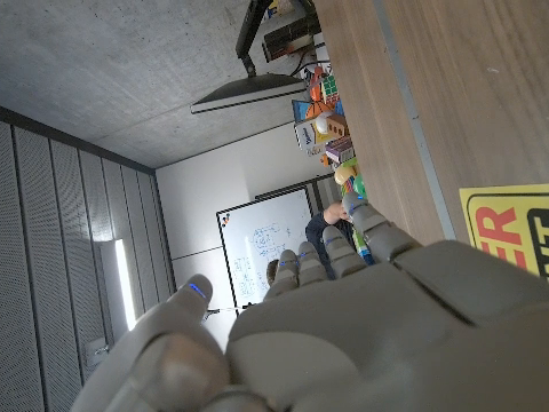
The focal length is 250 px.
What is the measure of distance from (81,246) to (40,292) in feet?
1.037

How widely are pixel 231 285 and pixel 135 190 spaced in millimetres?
1034

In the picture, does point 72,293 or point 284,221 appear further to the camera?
point 284,221

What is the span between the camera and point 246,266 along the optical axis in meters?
1.856

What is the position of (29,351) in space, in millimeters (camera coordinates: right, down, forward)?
(-1064, 581, 1003)

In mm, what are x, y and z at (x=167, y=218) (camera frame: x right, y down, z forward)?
(-962, 103, 2206)

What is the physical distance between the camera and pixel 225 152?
221.1 centimetres

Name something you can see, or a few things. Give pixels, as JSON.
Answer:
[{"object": "sticker", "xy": [548, 247]}]

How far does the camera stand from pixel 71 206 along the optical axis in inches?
54.68

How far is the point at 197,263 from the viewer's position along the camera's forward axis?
2095 mm

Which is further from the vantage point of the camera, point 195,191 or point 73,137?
point 195,191

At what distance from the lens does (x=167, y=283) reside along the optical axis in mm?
2018

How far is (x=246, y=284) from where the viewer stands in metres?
1.838

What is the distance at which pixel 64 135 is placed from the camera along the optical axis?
4.842ft

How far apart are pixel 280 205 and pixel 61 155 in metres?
1.396

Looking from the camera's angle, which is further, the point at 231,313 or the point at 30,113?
the point at 231,313

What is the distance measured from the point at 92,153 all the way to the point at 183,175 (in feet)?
2.391

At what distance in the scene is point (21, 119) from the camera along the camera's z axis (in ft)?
4.102
